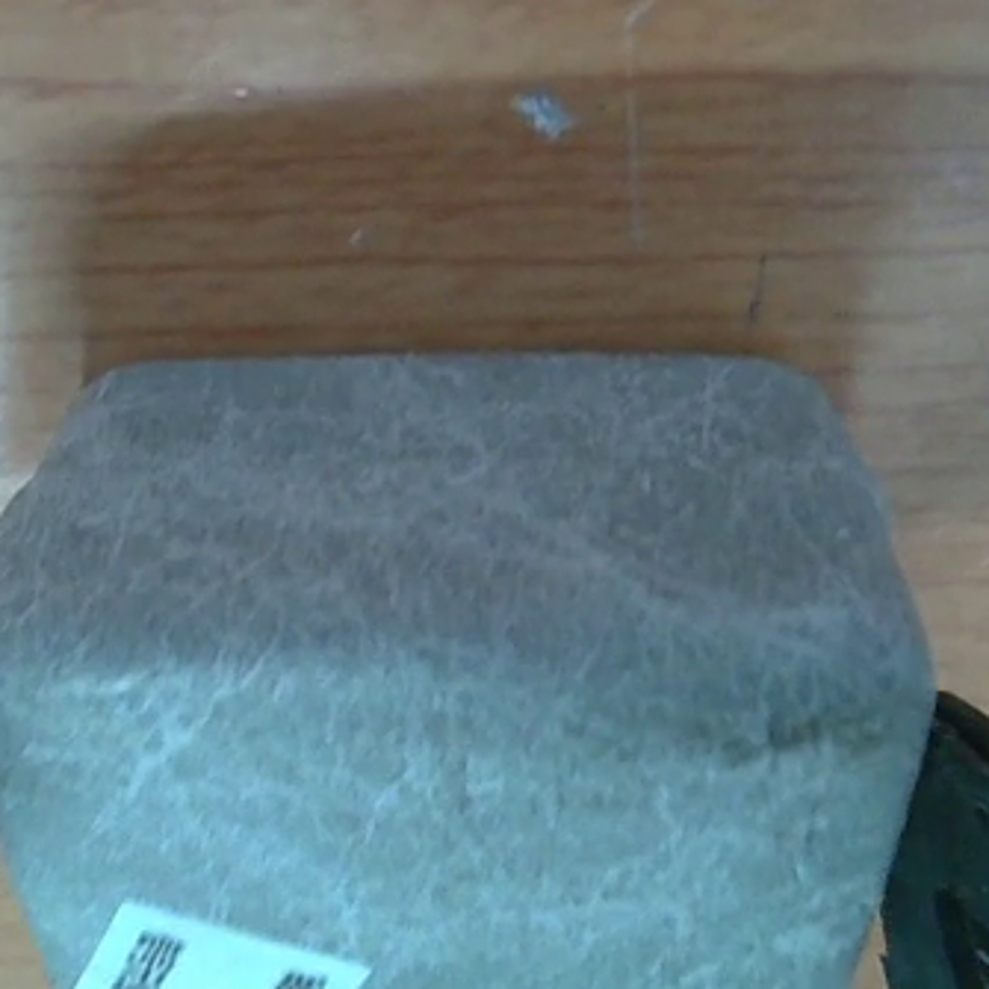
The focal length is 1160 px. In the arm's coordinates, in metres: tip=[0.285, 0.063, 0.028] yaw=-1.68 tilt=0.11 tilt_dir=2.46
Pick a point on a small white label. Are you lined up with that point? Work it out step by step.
Small white label: at (172, 978)
Spot straight below the gripper: (388, 724)
Error right in the image ≈ -0.017 m
Error up in the image ≈ -0.012 m
Image right, in the arm's axes = (cos(yaw), sin(yaw)) = (cos(-1.68), sin(-1.68)) = (-0.109, -0.994)
Image up, in the arm's axes = (-sin(yaw), cos(yaw)) = (0.994, -0.109)
Move = error right * image right + error up * image up = -0.017 * (-0.109, -0.994) + (-0.012) * (0.994, -0.109) = (-0.010, 0.018) m
Goal = tip + move = (0.285, 0.063) + (-0.010, 0.018) = (0.275, 0.081) m
Length of the move = sqrt((-0.010)^2 + 0.018^2) = 0.021 m
Lined up (within 0.02 m)? 0.021 >= 0.02, so no
